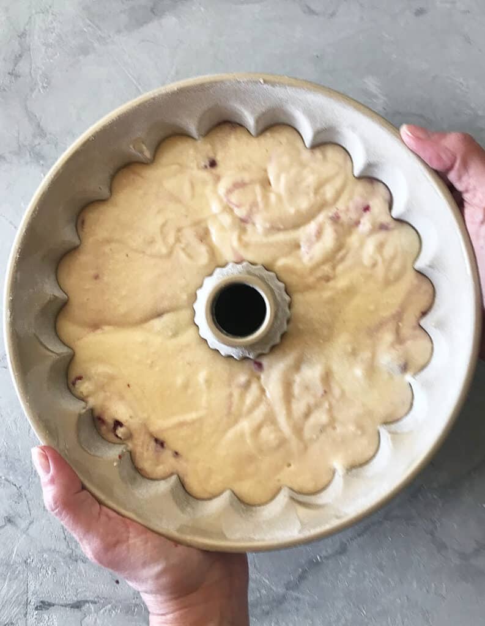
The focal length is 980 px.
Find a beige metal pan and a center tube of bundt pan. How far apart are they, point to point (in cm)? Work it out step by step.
Beige metal pan: pixel (139, 146), depth ≈ 55.0 cm
Center tube of bundt pan: pixel (241, 310), depth ≈ 58.6 cm
Difference across the image ≈ 10.9 cm
Depth difference = 58.6 - 55.0 = 3.6 cm
Total distance = √(difference across the image² + depth difference²) = √(10.9² + 3.6²) = 11.5 cm
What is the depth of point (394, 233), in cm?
55.0
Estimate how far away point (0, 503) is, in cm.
61.7
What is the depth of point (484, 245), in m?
0.56
